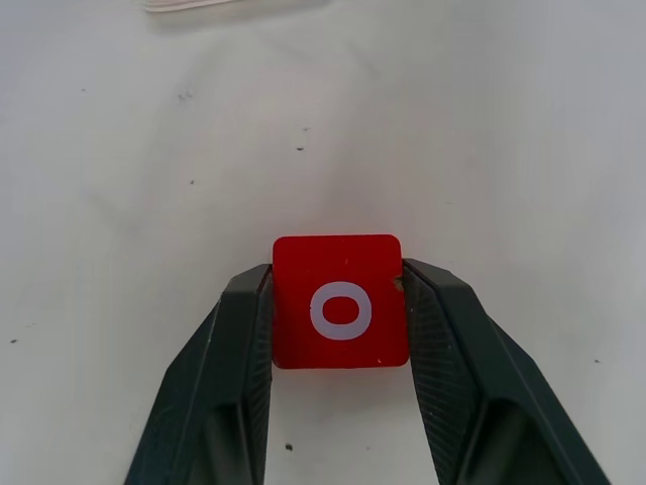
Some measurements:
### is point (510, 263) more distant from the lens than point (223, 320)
yes

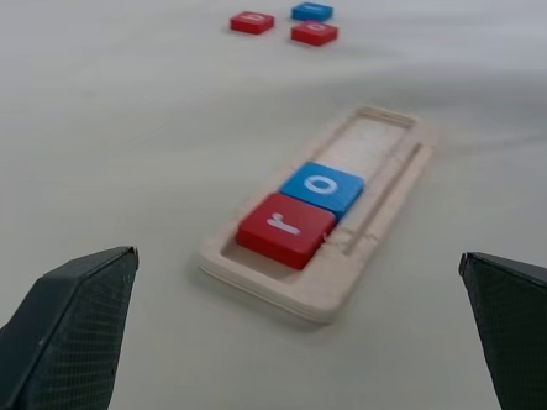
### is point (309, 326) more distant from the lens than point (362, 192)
no

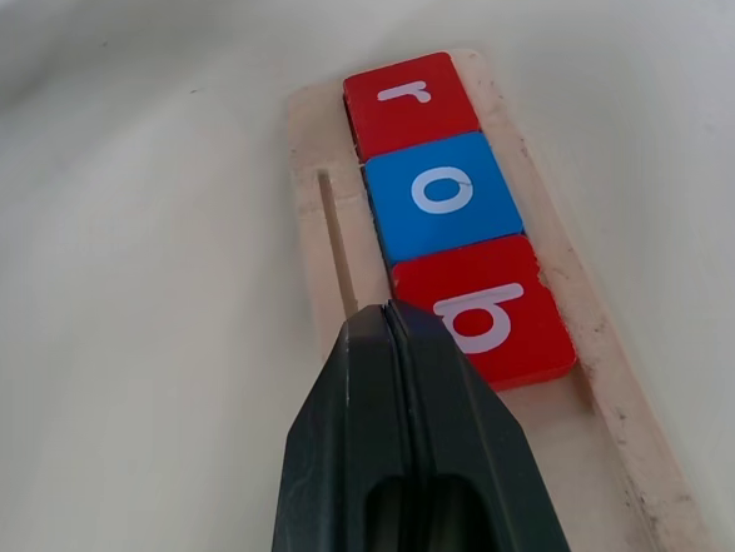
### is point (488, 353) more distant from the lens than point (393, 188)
no

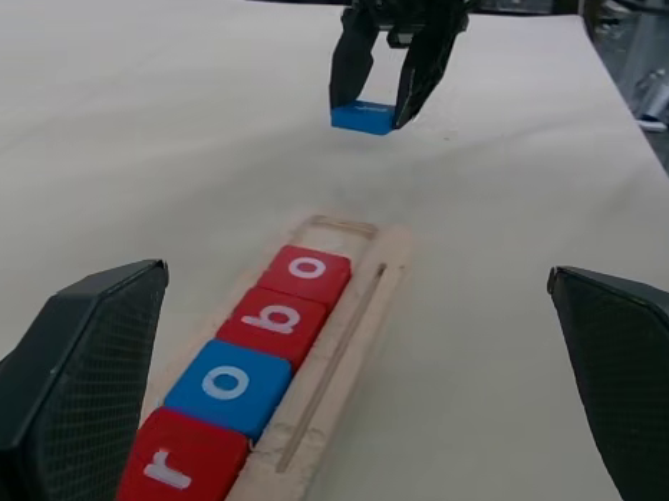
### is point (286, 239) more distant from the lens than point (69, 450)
yes

